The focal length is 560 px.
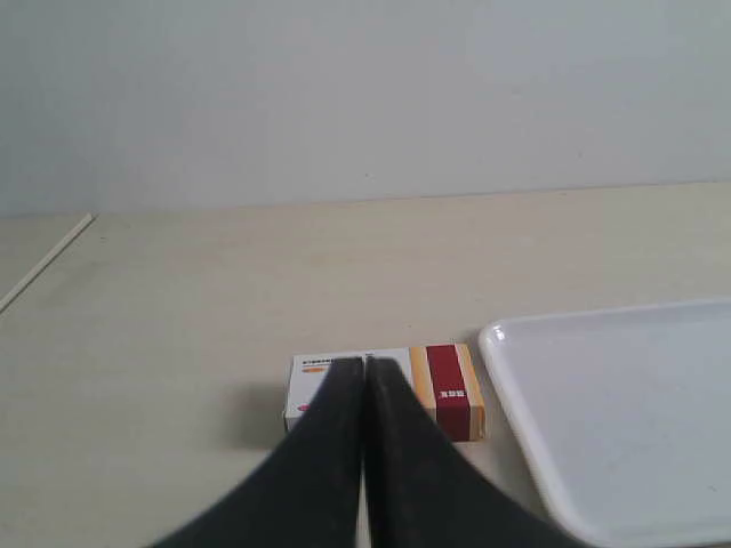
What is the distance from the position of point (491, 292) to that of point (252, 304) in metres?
0.21

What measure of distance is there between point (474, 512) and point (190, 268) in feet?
1.76

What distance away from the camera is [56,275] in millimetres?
581

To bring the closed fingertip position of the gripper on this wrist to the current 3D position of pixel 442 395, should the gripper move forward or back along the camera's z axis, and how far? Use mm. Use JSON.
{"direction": "forward", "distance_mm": 220}

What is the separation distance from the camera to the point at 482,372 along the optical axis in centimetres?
40.0

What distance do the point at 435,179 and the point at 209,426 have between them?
39.4 centimetres

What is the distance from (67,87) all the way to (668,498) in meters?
0.65

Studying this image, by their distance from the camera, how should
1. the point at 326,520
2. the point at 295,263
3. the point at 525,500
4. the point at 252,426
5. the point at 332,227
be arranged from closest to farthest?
the point at 326,520, the point at 525,500, the point at 252,426, the point at 295,263, the point at 332,227

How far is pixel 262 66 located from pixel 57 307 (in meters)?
0.31

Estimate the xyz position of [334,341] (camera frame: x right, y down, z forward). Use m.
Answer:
(-0.023, 0.074, 0.444)

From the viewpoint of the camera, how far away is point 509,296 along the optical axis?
478 millimetres

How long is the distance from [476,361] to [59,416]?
29.9cm

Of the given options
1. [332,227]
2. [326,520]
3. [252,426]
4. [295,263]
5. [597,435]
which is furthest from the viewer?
[332,227]

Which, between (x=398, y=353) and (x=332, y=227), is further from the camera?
(x=332, y=227)

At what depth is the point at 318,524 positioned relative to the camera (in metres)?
0.06

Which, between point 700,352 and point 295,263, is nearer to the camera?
point 700,352

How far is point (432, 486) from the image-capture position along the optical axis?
0.234ft

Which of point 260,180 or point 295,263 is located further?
point 260,180

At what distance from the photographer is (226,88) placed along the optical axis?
608 millimetres

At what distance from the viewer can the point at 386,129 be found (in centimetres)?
62.9

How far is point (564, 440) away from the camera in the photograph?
0.34m

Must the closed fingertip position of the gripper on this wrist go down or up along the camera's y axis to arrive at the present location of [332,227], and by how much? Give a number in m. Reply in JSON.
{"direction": "up", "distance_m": 0.055}

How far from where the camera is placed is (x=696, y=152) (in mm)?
633

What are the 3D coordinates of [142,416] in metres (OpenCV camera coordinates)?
(-0.153, 0.116, 0.392)

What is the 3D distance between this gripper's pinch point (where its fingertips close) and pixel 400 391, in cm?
2.2

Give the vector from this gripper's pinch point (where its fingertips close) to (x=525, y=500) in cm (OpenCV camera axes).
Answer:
(8.7, 10.5, 18.9)

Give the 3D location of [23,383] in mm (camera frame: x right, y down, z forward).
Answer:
(-260, 103, 435)
